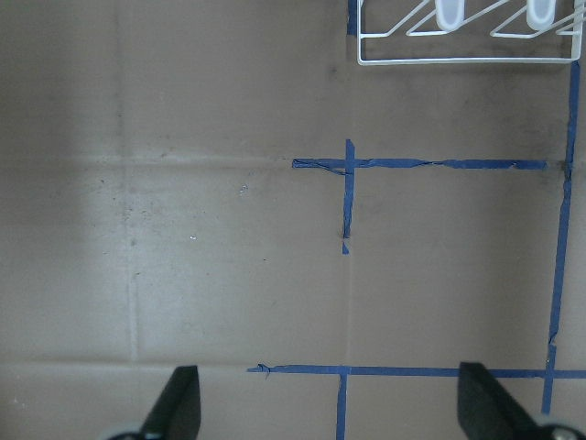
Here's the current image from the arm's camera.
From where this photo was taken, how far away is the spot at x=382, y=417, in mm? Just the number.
508
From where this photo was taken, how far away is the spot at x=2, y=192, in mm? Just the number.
486
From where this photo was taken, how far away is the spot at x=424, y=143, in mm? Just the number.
466
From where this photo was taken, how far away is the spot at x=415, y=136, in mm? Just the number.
465
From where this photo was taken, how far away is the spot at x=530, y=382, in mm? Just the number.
497
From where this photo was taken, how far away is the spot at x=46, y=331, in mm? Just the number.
507
